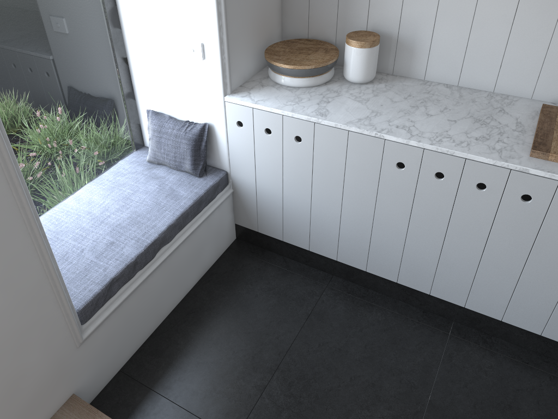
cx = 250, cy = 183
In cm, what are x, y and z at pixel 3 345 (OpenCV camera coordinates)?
(-78, 51, 151)

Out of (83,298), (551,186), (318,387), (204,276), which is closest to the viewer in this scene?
(551,186)

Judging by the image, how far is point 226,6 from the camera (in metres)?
2.05

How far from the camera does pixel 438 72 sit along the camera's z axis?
2.24 meters

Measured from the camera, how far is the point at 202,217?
236cm

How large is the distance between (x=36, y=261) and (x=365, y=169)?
1.31m

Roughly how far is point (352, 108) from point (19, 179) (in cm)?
135

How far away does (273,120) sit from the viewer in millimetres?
2153

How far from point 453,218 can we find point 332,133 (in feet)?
1.96

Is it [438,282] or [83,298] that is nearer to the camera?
[83,298]

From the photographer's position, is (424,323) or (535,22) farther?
(424,323)

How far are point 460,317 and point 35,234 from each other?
184 cm

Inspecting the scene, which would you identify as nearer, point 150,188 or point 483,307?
point 483,307

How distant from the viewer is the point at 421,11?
2.13 metres

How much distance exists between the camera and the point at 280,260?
8.55ft

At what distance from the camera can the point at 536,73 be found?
203cm

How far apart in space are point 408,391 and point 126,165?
1734mm

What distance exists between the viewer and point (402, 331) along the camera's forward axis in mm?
2205

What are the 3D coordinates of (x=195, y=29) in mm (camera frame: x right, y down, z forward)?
(-246, -679, 2120)

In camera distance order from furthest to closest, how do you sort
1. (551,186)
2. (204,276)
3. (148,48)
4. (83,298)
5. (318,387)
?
(204,276), (148,48), (318,387), (83,298), (551,186)

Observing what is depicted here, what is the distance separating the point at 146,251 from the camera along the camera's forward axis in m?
2.06

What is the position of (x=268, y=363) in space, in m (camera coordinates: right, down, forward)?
(0.08, 0.78, 2.11)

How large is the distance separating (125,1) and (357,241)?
61.8 inches
